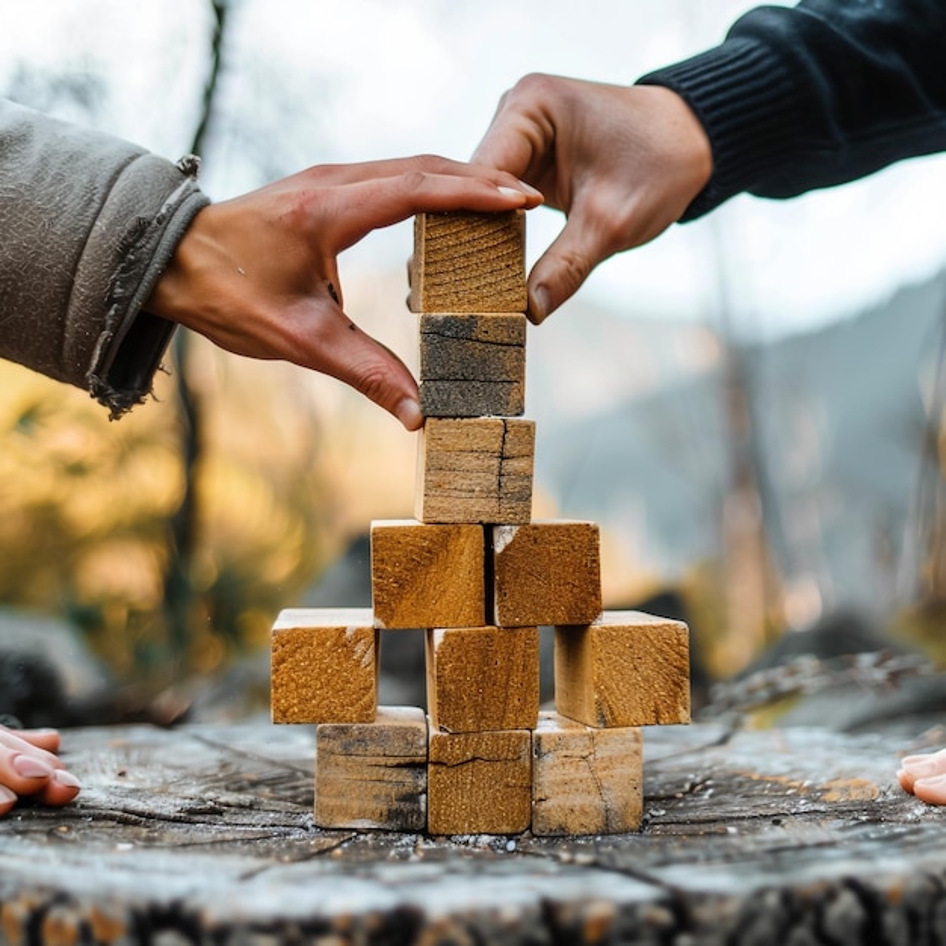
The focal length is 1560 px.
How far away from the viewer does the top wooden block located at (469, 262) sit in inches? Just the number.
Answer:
30
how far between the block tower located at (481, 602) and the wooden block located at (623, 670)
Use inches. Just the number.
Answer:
3
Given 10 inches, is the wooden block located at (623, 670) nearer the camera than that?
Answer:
Nope.
